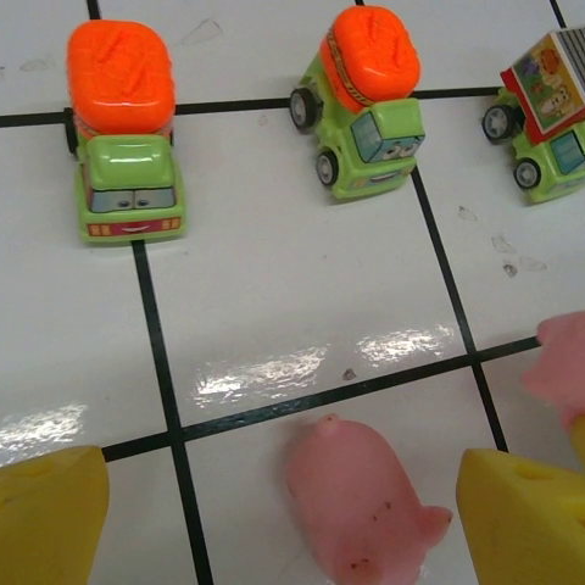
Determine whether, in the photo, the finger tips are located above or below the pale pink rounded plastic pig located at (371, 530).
above
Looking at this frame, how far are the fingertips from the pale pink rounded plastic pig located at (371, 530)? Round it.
about 4 centimetres
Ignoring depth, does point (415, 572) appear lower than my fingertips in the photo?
yes
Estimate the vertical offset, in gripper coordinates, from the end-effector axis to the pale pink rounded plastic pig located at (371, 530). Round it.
3 centimetres down
